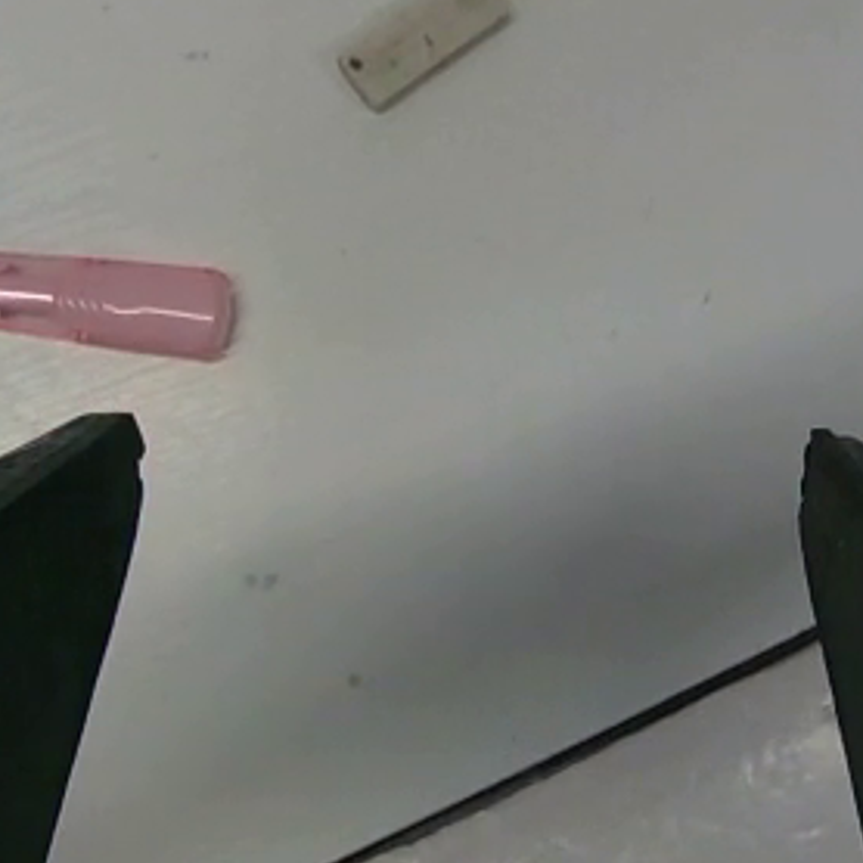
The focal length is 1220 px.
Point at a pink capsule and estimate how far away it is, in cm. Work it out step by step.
Position in the image: (88, 302)
Opposite edges: (75, 342), (83, 258)
Size in pixels = sqrt((83 - 75)^2 + (342 - 258)^2) = 84 px
Real size: about 2.4 cm
Depth = focal length * real size / size in pixels = 1220 * 2.4 / 84 = 34.9 cm
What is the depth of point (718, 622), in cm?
38.2
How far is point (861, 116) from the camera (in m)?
0.412
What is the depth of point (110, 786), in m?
0.343
